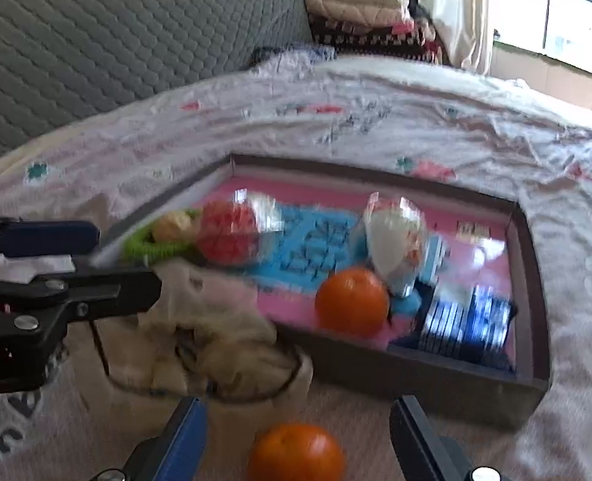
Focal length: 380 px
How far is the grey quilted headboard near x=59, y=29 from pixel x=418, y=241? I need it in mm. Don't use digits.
eight hundred ninety-five millimetres

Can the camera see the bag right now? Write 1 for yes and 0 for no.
1

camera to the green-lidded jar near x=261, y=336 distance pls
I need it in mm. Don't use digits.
green-lidded jar not found

